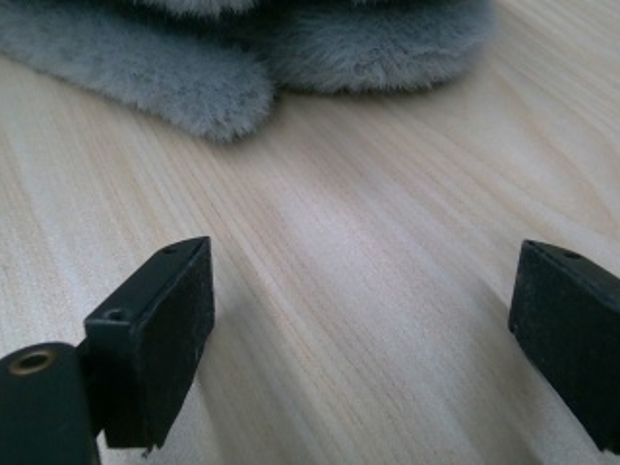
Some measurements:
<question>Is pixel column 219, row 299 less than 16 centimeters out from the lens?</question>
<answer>Yes</answer>
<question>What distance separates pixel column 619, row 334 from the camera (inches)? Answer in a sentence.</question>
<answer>Pixel column 619, row 334 lies at roughly 2.2 inches from the camera.</answer>
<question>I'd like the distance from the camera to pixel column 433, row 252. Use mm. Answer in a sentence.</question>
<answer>Relative to the camera, pixel column 433, row 252 sits at a depth of 113 millimeters.</answer>
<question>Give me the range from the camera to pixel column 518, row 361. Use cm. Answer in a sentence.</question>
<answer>Measured from the camera, pixel column 518, row 361 is 9.9 centimeters away.</answer>
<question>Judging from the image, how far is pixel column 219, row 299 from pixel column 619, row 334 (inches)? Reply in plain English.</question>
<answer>Straight-line distance, pixel column 219, row 299 to pixel column 619, row 334: 3.3 inches.</answer>
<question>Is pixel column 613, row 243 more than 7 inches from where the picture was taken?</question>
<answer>No</answer>
